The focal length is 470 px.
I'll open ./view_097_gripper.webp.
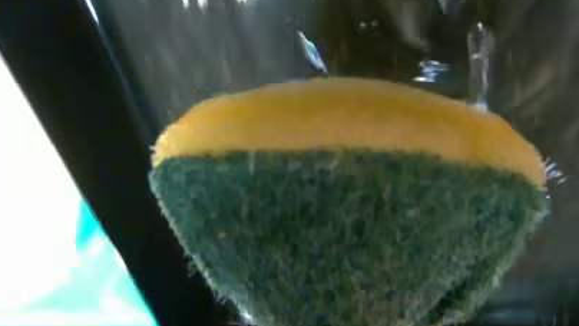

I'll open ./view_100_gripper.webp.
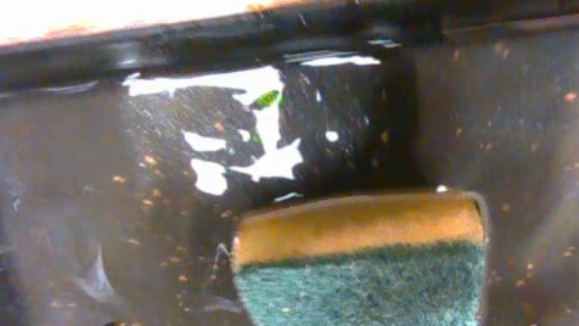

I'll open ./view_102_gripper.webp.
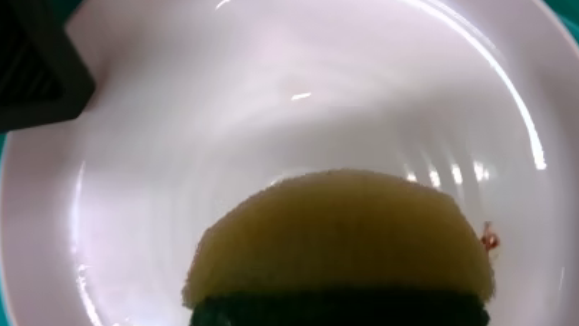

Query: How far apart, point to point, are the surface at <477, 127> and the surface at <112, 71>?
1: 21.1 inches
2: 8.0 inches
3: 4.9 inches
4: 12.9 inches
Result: 3
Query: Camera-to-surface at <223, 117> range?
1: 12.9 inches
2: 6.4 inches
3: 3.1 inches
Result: 2
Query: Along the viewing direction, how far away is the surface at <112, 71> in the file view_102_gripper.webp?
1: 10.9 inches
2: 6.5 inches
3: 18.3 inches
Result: 2
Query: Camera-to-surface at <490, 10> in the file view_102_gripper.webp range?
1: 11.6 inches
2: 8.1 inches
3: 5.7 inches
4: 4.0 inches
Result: 3
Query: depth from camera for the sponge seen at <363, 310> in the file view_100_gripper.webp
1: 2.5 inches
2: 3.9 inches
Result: 2
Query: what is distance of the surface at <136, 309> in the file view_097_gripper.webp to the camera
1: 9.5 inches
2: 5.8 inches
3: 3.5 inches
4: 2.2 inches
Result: 1
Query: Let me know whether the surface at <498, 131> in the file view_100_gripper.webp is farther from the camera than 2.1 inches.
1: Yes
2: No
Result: 1
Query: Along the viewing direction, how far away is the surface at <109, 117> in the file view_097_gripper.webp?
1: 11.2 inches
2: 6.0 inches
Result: 2
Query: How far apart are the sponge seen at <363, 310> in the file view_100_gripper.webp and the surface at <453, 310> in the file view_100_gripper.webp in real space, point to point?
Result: 0.8 inches
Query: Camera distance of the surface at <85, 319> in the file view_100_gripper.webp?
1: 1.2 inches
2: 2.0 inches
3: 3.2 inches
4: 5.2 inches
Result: 4
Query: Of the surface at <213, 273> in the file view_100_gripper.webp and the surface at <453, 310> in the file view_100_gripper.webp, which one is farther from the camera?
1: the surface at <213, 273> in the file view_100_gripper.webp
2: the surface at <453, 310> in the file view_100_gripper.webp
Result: 1
